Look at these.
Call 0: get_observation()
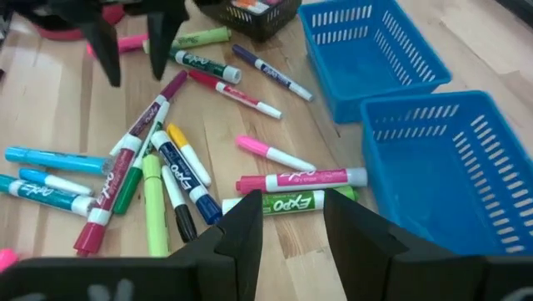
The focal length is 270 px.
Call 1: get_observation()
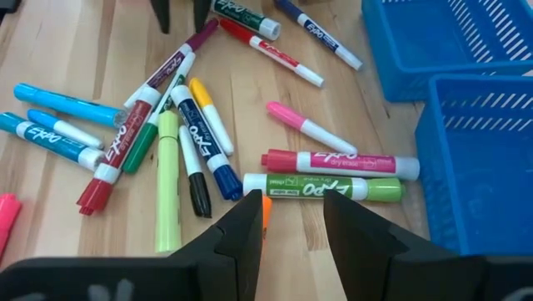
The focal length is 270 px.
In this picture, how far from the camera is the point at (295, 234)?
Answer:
8.0 in
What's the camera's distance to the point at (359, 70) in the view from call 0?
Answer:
13.2 in
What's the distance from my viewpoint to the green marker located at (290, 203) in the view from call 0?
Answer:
9.4 in
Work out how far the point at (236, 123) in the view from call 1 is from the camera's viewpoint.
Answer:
9.7 in
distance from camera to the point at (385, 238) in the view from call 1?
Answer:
2.6 in
